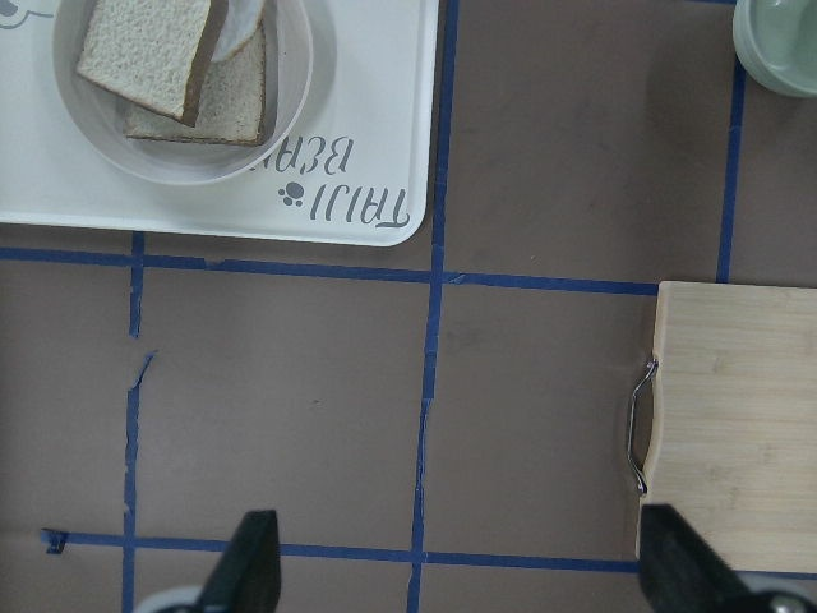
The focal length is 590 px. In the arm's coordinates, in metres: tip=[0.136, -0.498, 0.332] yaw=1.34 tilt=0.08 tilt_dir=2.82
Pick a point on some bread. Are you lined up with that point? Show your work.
Bread: at (148, 47)
Where the gripper would land: (424, 370)
Error right in the image: about -0.201 m
Error up in the image: about 0.249 m
Image right, in the arm's axes = (cos(yaw), sin(yaw)) = (cos(1.34), sin(1.34)) = (0.229, 0.973)
Image up, in the arm's axes = (-sin(yaw), cos(yaw)) = (-0.973, 0.229)
Move = error right * image right + error up * image up = -0.201 * (0.229, 0.973) + 0.249 * (-0.973, 0.229) = (-0.288, -0.139) m
Target = tip + move = (0.136, -0.498) + (-0.288, -0.139) = (-0.152, -0.637) m
Distance to move = sqrt((-0.288)^2 + (-0.139)^2) = 0.320 m
Lined up (within 0.02 m)? 0.320 >= 0.02, so no
